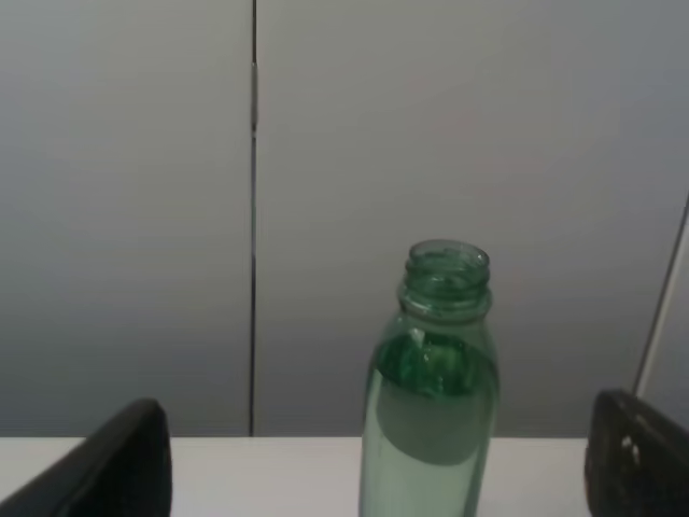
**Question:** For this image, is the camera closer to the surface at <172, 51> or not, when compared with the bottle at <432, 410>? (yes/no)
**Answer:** no

